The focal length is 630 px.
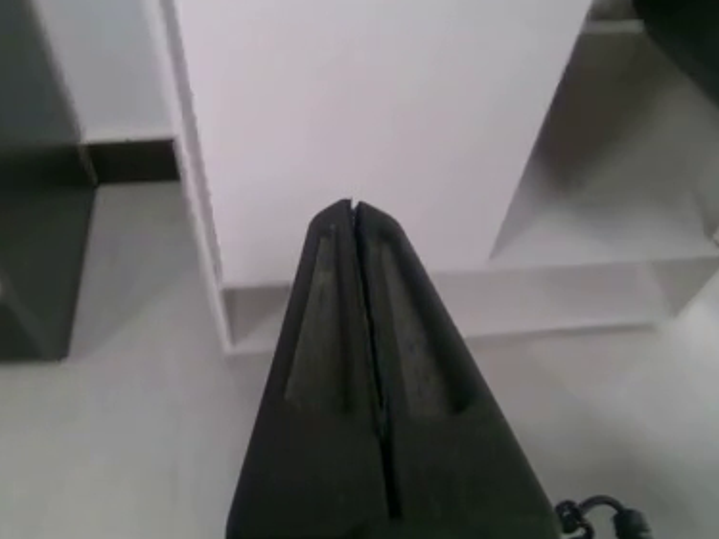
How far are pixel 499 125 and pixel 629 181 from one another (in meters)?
0.20

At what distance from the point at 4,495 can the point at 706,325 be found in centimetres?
54.9

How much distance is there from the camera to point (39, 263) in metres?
0.42

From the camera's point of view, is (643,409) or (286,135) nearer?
(286,135)

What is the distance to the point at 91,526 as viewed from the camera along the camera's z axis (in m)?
0.41

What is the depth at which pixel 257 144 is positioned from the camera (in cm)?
30.8

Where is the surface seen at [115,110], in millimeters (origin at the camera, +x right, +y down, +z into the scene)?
(-205, -133, 507)

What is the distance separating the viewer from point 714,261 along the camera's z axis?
18.58 inches

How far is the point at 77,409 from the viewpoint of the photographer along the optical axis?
0.45m

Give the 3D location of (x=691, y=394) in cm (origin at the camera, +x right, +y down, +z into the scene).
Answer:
(25.1, 9.5, 50.6)

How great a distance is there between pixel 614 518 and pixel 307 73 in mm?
349

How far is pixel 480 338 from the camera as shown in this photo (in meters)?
0.52

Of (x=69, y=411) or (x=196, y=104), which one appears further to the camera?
(x=69, y=411)

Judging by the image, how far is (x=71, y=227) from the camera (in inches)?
19.20

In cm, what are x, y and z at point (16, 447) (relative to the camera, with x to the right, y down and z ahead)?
(-24.3, 12.7, 42.7)

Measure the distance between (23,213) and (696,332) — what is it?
52.0 cm

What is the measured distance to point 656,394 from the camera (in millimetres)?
503

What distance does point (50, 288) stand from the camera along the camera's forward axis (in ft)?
1.44

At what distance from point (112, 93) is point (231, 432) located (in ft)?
0.94

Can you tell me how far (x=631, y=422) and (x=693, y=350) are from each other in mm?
88

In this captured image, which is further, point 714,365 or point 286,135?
point 714,365
